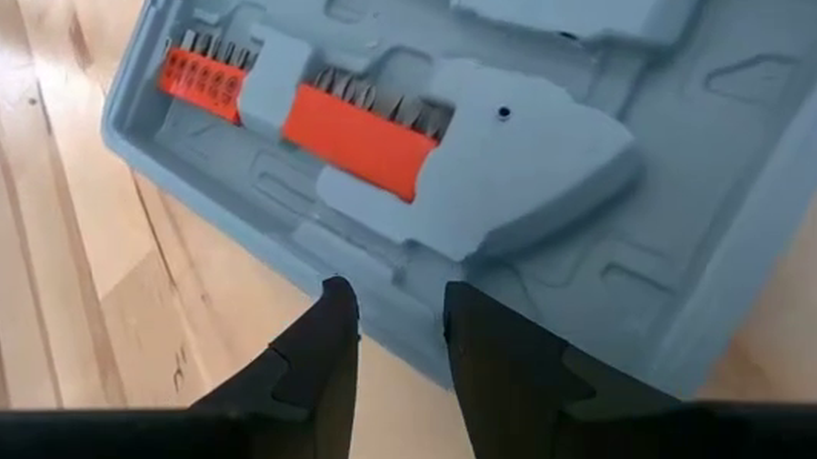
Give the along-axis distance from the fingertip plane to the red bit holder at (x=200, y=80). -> ~8.5 centimetres.
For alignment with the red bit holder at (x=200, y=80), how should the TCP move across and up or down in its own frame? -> 6.7 centimetres left, 4.0 centimetres up.
